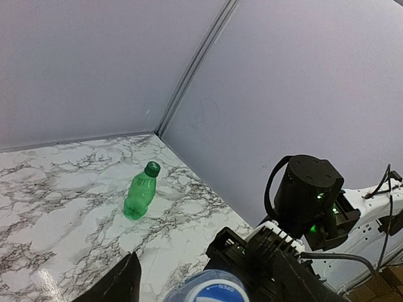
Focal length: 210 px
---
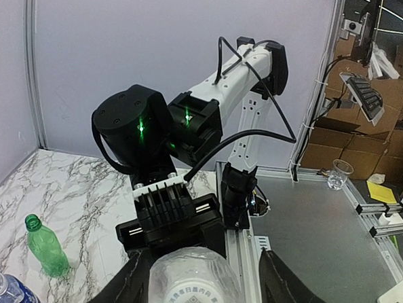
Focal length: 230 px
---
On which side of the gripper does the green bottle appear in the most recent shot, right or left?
left
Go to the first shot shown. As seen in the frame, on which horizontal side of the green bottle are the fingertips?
right
